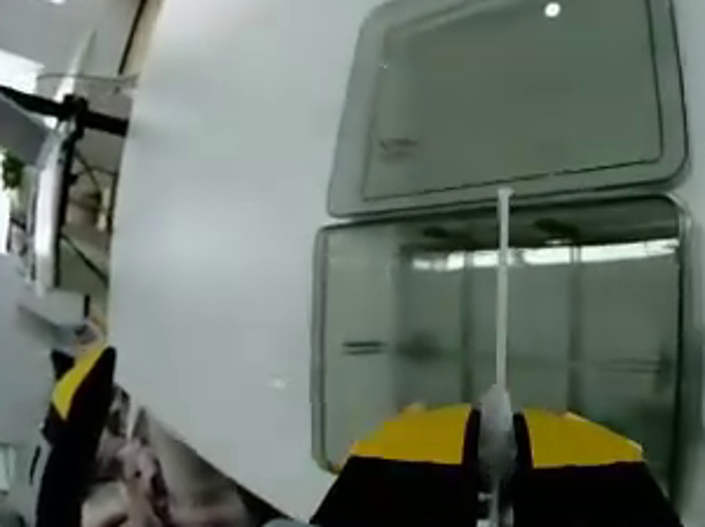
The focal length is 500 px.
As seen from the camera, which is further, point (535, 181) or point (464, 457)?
point (535, 181)

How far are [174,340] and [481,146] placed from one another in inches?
15.96

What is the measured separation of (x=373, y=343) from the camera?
250 millimetres

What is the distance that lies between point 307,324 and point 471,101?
0.175 metres

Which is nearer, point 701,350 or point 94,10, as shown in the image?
point 701,350

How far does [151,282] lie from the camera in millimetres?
558

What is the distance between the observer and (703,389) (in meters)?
0.106

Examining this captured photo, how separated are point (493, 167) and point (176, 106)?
1.610 feet

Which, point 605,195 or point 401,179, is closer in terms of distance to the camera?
point 605,195

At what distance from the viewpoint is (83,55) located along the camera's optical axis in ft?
7.236

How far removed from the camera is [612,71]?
5.71 inches

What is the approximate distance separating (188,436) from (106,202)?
384.4cm

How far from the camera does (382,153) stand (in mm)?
229

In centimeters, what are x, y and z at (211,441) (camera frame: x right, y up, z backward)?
(-13.5, -16.0, -42.0)

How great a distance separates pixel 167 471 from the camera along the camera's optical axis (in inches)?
35.08

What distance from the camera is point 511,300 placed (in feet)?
0.663

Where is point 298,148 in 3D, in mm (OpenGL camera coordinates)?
(-39, 77, -337)

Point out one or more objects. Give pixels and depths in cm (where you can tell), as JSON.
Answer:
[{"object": "box", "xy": [429, 340], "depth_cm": 23.6}, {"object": "divider", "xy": [504, 296]}]
